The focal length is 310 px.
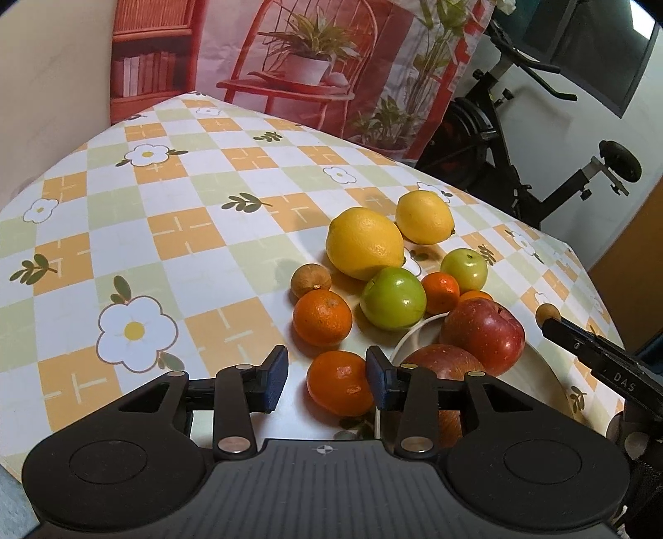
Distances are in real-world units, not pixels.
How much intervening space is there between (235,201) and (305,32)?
69.5 centimetres

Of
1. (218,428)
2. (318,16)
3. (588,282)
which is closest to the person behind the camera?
(218,428)

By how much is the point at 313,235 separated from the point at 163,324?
158mm

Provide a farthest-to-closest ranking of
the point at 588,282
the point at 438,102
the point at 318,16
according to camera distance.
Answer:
the point at 438,102, the point at 318,16, the point at 588,282

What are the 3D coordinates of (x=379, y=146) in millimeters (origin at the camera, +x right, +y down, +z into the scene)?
(220, -537, 1158)

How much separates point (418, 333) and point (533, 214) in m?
1.182

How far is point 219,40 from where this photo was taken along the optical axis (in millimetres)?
552

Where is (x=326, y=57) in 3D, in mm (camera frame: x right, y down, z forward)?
(5, -653, 740)

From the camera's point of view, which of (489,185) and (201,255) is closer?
(201,255)

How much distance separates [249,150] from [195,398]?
1.129 ft

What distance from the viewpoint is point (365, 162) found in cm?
43.9

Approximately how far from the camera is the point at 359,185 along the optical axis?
38.1 centimetres

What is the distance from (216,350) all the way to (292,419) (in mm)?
64

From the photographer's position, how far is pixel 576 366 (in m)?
0.276

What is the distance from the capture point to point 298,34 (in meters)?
0.639

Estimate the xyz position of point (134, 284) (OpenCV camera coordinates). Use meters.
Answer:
(-0.137, 0.003, 0.193)

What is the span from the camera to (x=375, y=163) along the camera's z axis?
17.74 inches

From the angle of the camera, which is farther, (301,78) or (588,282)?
(301,78)

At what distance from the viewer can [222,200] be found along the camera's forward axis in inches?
11.11

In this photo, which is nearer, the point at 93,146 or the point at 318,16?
the point at 93,146

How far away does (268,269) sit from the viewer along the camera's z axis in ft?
0.792

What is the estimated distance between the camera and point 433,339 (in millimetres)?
225

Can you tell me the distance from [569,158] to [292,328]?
1531 millimetres
